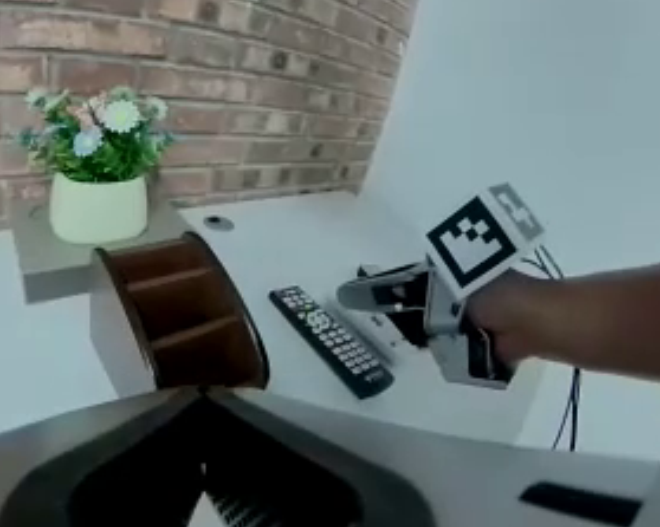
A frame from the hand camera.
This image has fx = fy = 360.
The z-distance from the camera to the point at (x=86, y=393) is 26.4 cm.
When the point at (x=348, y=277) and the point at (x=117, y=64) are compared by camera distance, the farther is the point at (x=348, y=277).
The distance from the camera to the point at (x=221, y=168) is 63.6 cm.
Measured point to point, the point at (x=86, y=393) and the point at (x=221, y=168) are 48.2 cm apart.
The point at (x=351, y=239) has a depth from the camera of 74.2 cm.
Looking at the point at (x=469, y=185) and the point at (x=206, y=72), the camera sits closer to the point at (x=206, y=72).
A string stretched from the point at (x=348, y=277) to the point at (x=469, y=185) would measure 49.4 cm.
